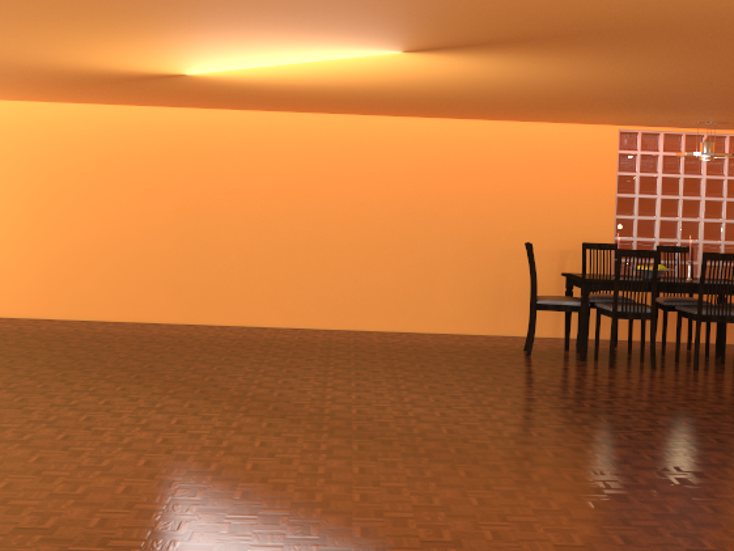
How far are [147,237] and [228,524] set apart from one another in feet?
19.2

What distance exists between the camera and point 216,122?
931cm

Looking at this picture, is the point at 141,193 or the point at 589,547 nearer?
the point at 589,547

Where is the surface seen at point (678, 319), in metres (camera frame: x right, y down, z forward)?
(2.20, 0.31, 8.21)

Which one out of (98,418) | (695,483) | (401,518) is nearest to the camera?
(401,518)

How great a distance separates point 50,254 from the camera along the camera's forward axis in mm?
9360

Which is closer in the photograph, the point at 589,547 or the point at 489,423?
the point at 589,547

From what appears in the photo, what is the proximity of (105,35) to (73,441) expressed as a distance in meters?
1.72

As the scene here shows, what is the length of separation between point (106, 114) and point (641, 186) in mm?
4371

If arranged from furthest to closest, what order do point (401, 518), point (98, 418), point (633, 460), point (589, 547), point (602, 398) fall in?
point (602, 398) > point (98, 418) > point (633, 460) > point (401, 518) > point (589, 547)

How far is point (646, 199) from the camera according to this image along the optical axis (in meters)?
9.43

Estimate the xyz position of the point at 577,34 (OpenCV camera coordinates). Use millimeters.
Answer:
(794, -907, 4336)

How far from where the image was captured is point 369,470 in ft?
15.1

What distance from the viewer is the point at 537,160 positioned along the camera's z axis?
9.38m

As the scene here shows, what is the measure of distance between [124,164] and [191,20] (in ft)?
16.8

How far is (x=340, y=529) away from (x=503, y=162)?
599 cm

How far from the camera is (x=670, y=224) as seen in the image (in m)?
9.44

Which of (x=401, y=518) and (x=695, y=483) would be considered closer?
(x=401, y=518)

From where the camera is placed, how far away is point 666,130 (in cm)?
938

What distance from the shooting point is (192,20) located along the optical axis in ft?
14.3

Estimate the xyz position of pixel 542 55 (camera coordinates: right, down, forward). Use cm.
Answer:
(76, -95, 498)

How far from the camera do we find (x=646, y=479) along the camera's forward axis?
4613mm

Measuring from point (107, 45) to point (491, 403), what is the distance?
8.90 feet
